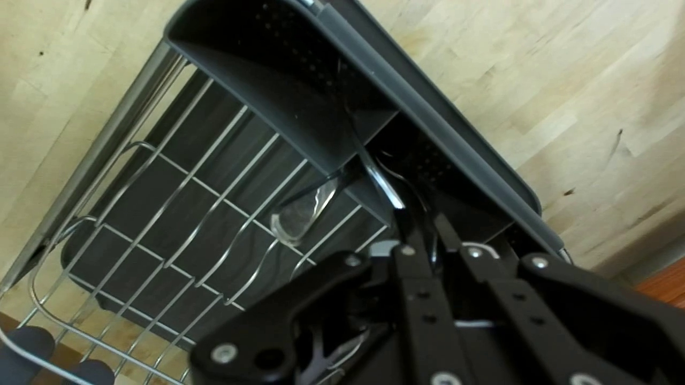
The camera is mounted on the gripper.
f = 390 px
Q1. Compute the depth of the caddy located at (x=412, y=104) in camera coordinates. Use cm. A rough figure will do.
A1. That's 20 cm.

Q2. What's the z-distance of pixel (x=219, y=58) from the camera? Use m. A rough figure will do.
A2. Roughly 0.19 m.

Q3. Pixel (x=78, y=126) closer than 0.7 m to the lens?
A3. yes

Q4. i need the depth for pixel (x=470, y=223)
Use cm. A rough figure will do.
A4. Approximately 26 cm.

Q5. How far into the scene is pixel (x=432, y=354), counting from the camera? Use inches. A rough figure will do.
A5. Maybe 3 in.

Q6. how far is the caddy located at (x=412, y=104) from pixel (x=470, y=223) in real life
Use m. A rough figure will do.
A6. roughly 0.10 m

